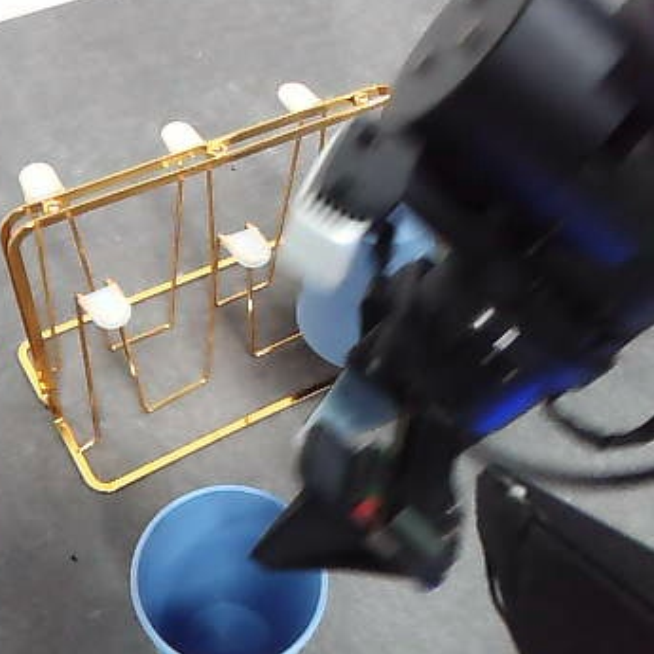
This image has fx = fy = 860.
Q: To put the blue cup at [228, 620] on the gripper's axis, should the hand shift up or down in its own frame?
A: down
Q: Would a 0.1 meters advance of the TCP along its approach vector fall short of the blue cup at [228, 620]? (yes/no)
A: yes
